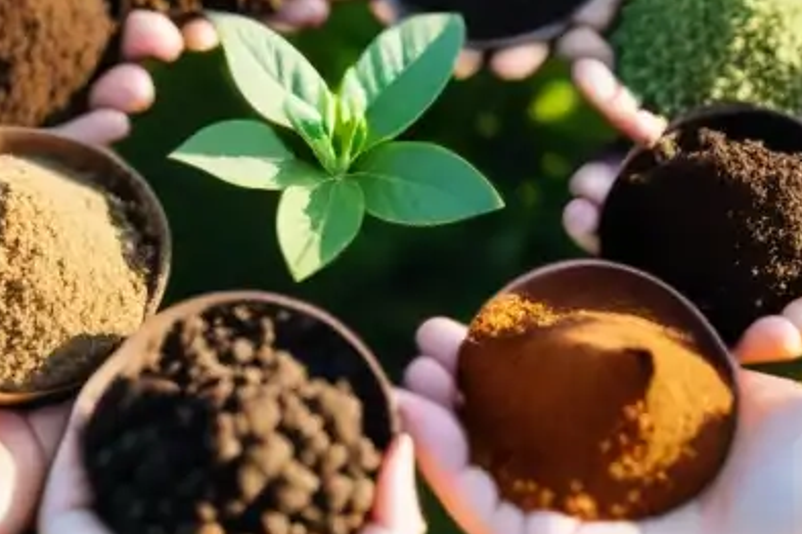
**Question:** How far does the soil sample in bowl at pixel <238, 449> lie from the point of view of this shot? In cm, please. Answer in JSON.
**Answer:** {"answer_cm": 50.8}

**Question:** the depth at the green seedling at pixel <342, 136>? In cm, please. Answer in JSON.
**Answer:** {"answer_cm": 55.3}

**Question:** Give me the depth of the spot at <600, 252>. In cm, please. Answer in JSON.
**Answer:** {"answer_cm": 58.3}

**Question:** How far back from the lens is the spot at <608, 11>? In cm, please. Answer in JSON.
**Answer:** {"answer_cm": 61.3}

**Question:** Report the depth value at the spot at <537, 414>. In cm, please. Answer in JSON.
**Answer:** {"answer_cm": 51.9}

